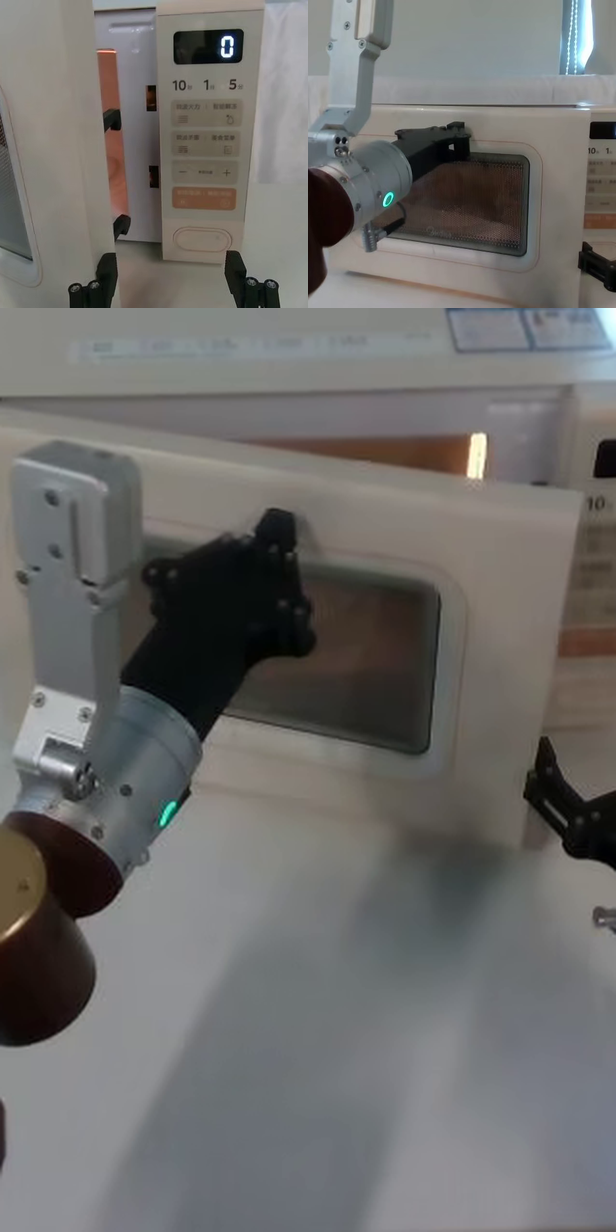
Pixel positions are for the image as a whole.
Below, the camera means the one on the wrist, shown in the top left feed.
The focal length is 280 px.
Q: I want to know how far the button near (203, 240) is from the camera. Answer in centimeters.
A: 27.3 cm
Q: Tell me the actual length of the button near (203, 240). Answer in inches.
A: 2.3 in
